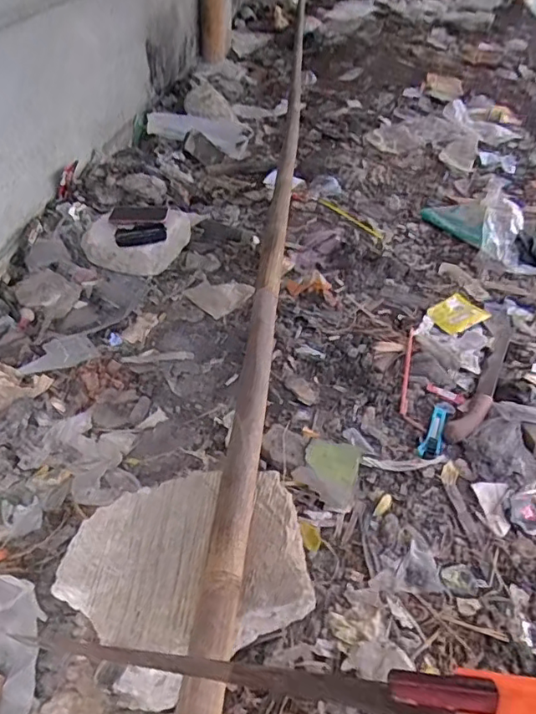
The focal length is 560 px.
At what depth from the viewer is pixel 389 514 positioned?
32.73 inches

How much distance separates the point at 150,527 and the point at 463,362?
681 millimetres

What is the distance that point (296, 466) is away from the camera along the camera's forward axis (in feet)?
2.77

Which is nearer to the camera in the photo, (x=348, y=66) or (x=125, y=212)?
(x=125, y=212)

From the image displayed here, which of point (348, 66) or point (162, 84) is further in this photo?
point (348, 66)

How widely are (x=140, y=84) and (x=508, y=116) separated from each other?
127.0 cm

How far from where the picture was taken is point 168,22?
5.904 feet

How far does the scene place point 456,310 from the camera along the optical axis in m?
1.22

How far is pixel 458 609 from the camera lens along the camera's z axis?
0.73 m

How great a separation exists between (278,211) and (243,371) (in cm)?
42.8

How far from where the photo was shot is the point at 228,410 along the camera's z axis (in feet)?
3.10

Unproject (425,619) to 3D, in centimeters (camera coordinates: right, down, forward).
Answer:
(20.1, 33.6, 71.6)

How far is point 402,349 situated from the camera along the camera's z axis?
1103mm

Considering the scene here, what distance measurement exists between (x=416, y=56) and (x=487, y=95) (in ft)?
1.14

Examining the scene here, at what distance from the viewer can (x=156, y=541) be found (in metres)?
0.71

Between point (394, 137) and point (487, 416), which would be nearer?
point (487, 416)

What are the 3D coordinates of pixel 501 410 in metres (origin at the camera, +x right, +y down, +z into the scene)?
(0.409, 0.093, 0.984)

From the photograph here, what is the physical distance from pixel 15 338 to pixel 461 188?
4.173 ft

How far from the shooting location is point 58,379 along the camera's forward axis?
3.273 feet

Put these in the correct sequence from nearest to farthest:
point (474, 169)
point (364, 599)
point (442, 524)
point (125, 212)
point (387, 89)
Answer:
point (364, 599)
point (442, 524)
point (125, 212)
point (474, 169)
point (387, 89)

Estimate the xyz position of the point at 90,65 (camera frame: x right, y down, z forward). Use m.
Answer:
(-0.438, -0.719, 1.370)

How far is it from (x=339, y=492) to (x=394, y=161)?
1218 mm

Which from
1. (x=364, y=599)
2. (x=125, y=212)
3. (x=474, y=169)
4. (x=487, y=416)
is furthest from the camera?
(x=474, y=169)
